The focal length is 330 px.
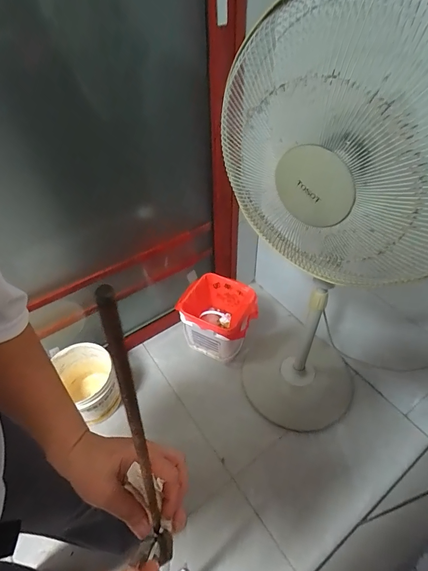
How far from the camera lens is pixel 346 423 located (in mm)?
1065

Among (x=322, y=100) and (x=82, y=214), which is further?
(x=82, y=214)

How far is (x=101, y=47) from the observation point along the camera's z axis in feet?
3.698

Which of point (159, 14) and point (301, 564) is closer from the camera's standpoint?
point (301, 564)

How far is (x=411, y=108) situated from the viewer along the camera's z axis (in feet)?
1.112

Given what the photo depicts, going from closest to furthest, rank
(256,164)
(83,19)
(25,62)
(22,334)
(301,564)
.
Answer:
(22,334) < (256,164) < (301,564) < (83,19) < (25,62)

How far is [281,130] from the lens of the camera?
0.463m

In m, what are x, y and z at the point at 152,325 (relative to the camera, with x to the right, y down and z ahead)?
(-0.240, 0.155, 1.284)

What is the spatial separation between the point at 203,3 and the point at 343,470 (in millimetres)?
1317

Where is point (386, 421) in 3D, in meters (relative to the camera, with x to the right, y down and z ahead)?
(0.556, 0.439, 1.062)

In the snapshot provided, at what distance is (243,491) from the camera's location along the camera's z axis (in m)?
0.975

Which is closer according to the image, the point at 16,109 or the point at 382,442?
the point at 382,442

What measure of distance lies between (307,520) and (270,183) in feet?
3.009

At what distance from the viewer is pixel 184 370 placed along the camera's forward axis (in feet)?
3.982

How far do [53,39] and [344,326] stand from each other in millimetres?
1469

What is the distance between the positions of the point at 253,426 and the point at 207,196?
2.939 feet

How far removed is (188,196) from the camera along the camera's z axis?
1.450 meters

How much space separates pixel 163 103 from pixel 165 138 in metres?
0.138

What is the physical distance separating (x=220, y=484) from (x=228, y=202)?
95.5 centimetres

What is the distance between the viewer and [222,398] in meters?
1.144

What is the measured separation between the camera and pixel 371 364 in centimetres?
103.0

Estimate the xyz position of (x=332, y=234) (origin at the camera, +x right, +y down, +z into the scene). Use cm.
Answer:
(18.2, -7.8, 50.2)

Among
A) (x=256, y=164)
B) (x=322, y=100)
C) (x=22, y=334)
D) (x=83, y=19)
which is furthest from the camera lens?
(x=83, y=19)
